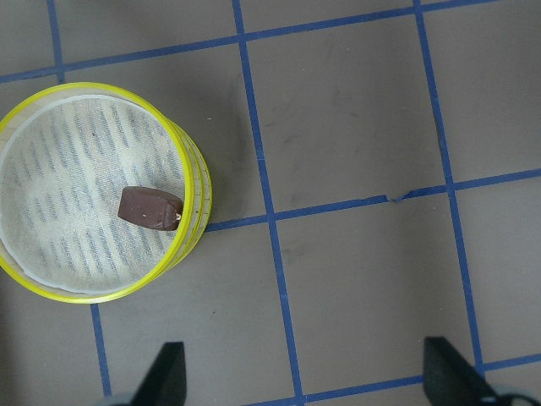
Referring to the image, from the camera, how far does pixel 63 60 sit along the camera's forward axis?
511mm

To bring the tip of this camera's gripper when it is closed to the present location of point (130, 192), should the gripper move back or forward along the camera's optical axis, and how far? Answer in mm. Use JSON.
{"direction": "forward", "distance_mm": 235}

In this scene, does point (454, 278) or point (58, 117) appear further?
point (454, 278)

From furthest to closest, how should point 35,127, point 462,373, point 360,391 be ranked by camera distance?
1. point 360,391
2. point 35,127
3. point 462,373

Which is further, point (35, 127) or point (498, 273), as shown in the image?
point (498, 273)

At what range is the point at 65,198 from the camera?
16.67 inches

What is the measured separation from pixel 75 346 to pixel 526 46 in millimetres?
706

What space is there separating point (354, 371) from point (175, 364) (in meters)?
0.435

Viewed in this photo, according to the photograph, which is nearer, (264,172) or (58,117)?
(58,117)

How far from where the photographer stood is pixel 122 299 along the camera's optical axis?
0.508 m

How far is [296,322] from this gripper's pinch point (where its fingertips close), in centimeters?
36.1

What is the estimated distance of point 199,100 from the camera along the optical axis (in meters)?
0.511

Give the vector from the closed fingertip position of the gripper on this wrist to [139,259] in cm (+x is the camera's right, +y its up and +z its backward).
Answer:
(-15.4, -0.3, -26.3)

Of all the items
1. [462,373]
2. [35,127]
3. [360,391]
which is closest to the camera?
[462,373]

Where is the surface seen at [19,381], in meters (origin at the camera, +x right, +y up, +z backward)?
(-0.329, -0.231, -0.506)

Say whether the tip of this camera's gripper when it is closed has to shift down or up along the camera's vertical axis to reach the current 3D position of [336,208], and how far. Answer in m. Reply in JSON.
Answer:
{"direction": "up", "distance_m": 0.051}

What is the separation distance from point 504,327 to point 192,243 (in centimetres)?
41.4

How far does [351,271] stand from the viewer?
50.9 centimetres

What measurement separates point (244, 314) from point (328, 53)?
1.165ft

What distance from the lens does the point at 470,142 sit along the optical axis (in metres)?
0.511

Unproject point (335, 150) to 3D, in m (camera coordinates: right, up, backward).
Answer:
(0.082, 0.069, -0.511)

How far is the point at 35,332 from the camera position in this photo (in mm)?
507

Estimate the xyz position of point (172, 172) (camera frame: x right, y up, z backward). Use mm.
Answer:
(-107, 33, -423)

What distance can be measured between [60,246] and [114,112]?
156mm

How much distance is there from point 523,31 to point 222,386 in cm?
60.7

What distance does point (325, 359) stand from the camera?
1.663 ft

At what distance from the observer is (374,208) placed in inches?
20.07
